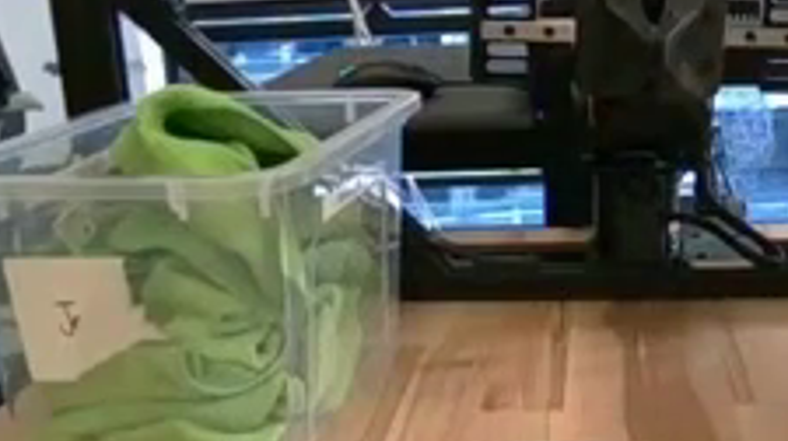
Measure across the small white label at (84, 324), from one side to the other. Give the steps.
Physical span ≈ 5.3 cm
Opposite edges: (69, 259), (94, 361)
Apparent span = sqrt((94 - 69)^2 + (361 - 259)^2) = 105 px
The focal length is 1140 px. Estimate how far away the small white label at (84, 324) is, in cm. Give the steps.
Distance = focal length * physical span / apparent span = 1140 * 5.3 / 105 = 57.5 cm
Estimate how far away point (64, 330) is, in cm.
55.0
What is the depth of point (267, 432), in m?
0.547
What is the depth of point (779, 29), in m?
0.583
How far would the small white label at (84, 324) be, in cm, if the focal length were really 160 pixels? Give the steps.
Distance = focal length * physical span / apparent span = 160 * 5.3 / 105 = 8.1 cm
